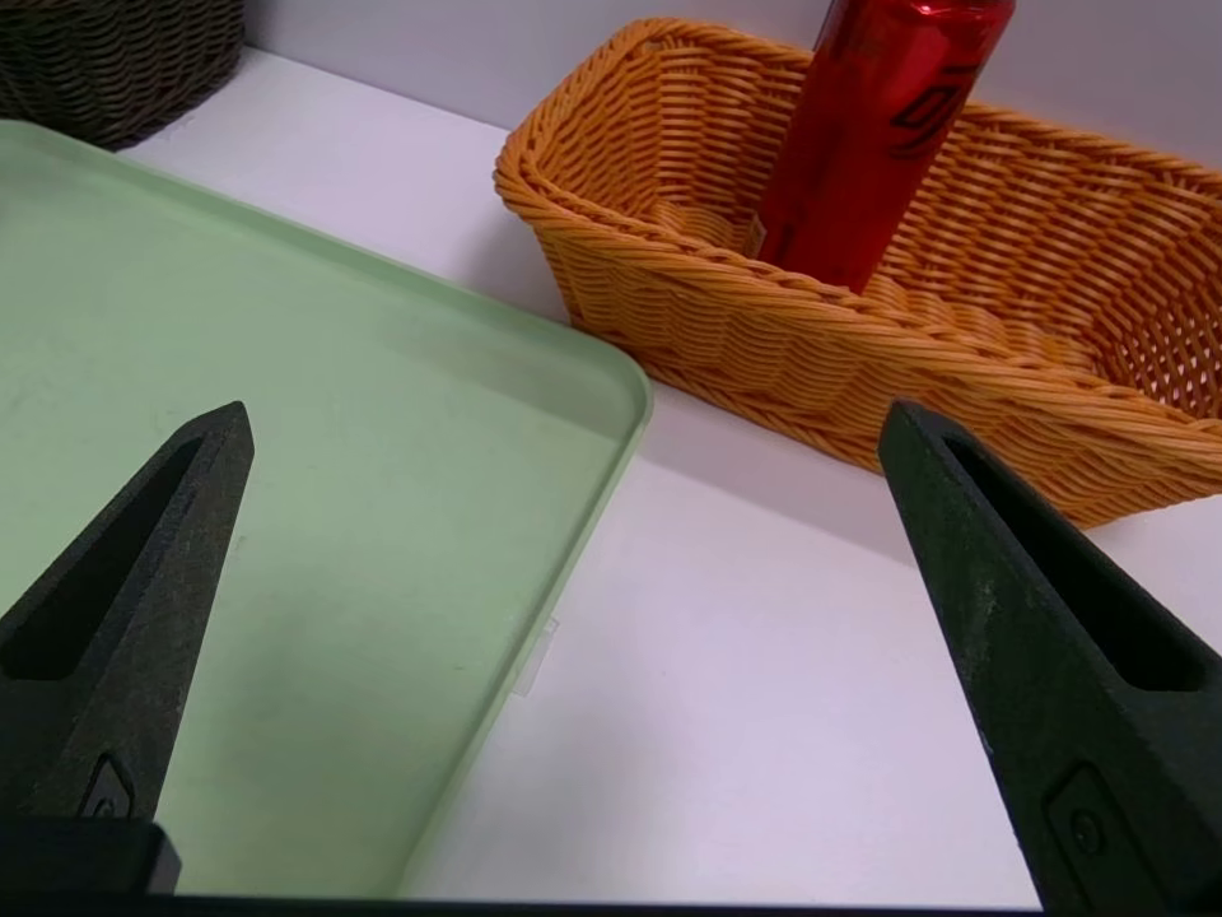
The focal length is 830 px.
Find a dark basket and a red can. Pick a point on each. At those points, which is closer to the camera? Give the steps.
Dark basket: at (92, 68), depth ≈ 39.2 cm
Red can: at (900, 55), depth ≈ 27.5 cm
Depths: 27.5 < 39.2
Closer: red can
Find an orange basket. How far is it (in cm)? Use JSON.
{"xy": [1076, 310], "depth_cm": 37.9}
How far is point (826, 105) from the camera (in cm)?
30.2
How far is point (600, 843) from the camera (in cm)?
23.1
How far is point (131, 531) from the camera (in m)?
0.092
